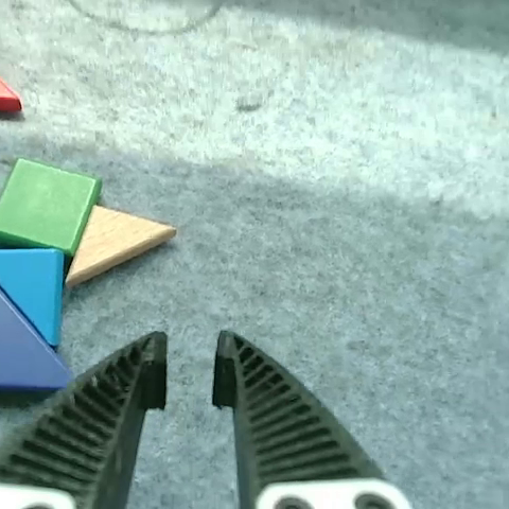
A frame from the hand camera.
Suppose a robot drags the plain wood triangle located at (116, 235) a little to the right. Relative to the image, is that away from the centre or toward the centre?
Toward the centre.
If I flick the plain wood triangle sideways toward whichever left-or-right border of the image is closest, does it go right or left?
Left.
